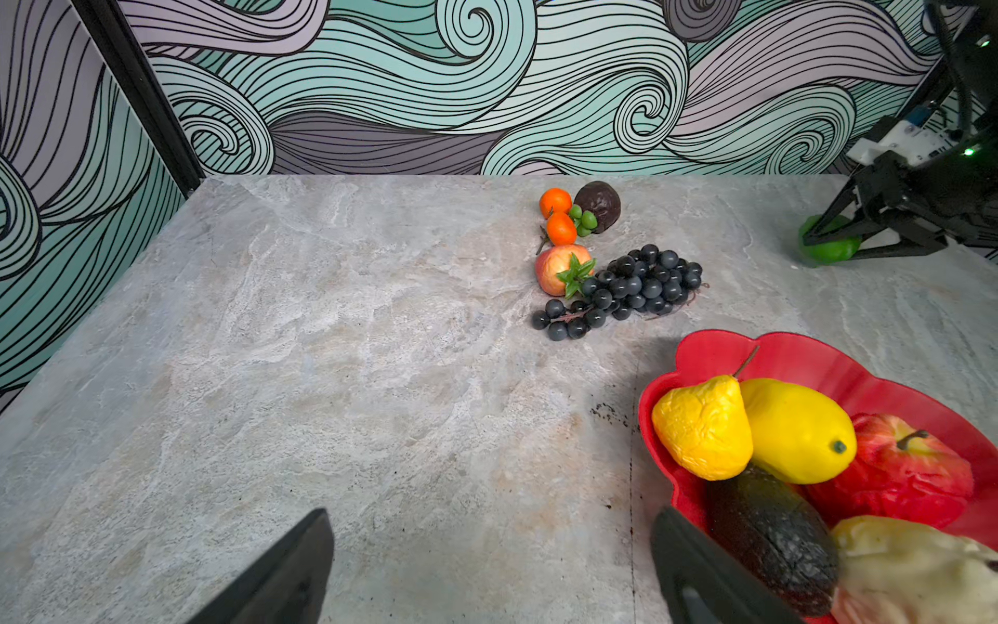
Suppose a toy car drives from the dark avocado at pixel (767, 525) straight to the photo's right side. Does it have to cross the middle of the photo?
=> no
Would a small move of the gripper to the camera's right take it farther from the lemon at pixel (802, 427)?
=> no
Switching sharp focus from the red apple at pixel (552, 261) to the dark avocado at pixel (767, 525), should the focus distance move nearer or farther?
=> nearer
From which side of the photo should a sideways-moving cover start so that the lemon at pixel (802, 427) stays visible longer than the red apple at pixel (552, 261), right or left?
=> left
